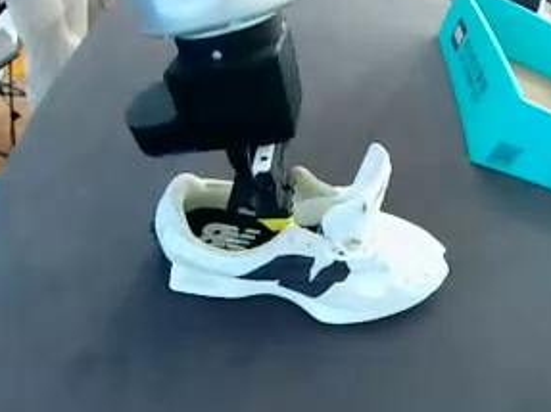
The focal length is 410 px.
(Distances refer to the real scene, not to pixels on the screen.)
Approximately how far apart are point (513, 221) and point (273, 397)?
40.2 centimetres

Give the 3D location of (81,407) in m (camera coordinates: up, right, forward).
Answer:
(-0.182, -0.191, 0.320)

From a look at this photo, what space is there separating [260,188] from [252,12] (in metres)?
0.113

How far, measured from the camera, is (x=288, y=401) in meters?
0.344

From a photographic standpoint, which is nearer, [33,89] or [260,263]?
[260,263]

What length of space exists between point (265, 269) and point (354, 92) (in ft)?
1.188

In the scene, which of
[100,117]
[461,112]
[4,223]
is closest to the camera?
[4,223]

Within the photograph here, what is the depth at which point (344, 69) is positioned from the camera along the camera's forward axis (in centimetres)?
62.1

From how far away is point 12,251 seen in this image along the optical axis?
15.95 inches

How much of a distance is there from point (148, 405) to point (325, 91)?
47.7 cm

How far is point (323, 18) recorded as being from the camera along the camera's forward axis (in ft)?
2.339

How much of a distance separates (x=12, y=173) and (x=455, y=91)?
68.0cm

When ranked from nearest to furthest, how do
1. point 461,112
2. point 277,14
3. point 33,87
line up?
point 277,14 → point 461,112 → point 33,87

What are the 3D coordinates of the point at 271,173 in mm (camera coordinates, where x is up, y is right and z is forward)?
(20, -2, 248)

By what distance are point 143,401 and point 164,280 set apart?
12.5 centimetres

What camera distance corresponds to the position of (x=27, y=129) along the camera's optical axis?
512 millimetres

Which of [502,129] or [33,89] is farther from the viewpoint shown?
[33,89]

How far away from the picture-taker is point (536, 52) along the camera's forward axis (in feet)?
2.302

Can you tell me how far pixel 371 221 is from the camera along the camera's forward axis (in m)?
0.321

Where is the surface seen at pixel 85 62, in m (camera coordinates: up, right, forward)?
(0.261, -0.309, 0.600)

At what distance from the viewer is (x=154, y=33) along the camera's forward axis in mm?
185

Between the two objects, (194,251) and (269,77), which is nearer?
(269,77)

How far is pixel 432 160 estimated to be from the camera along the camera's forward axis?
0.533 meters
